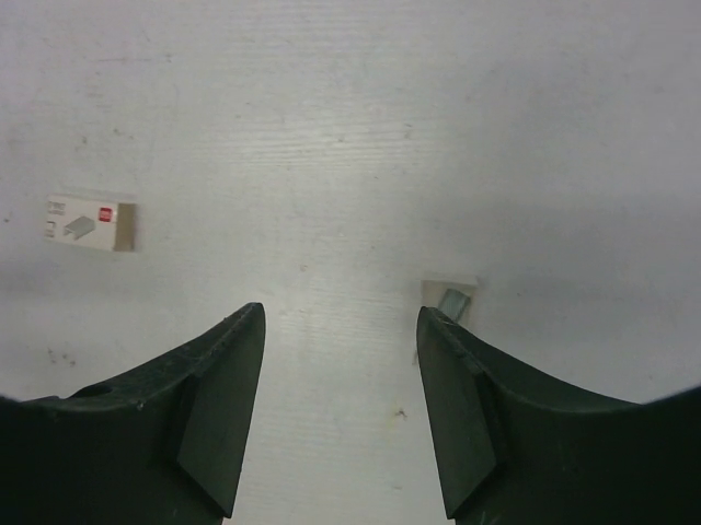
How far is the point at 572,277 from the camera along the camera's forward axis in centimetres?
22.8

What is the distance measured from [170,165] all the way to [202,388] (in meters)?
0.211

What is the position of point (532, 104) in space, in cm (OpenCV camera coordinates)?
(9.4, -8.0, 21.9)

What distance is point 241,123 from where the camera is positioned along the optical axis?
0.819 ft

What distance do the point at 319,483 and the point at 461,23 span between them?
28.4cm

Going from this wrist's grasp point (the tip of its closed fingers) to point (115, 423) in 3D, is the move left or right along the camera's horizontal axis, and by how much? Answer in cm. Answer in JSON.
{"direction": "left", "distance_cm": 2.7}

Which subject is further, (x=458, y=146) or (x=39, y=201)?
(x=39, y=201)

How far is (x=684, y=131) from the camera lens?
0.684 feet

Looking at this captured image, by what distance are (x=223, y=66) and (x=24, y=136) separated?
0.482ft

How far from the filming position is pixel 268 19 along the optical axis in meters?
0.237

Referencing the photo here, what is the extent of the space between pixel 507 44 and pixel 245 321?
0.192m

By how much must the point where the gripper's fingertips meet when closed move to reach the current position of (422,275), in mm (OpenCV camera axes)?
(45, -11, 94)

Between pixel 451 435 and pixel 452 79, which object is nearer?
pixel 451 435

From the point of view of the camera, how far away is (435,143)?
23.1 centimetres

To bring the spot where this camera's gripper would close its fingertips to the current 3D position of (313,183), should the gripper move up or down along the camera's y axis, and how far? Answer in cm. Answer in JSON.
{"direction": "up", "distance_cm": 6.3}

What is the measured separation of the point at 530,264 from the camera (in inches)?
9.12

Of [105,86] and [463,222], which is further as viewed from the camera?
[105,86]

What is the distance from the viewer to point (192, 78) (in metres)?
0.251

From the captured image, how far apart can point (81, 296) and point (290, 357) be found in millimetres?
151

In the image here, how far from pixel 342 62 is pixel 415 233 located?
0.101 meters

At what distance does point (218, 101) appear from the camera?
0.250 metres

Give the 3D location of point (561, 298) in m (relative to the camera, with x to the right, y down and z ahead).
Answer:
(0.115, 0.020, 0.231)

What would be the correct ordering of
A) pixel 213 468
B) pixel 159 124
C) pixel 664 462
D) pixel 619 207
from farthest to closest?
pixel 159 124 → pixel 619 207 → pixel 213 468 → pixel 664 462

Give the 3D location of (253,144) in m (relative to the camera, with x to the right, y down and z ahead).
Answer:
(-0.055, -0.068, 0.250)

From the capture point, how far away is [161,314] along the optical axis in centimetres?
28.0

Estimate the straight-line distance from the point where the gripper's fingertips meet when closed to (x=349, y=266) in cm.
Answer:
10.3

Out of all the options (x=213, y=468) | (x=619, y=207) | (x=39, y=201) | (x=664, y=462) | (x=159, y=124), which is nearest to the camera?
(x=664, y=462)
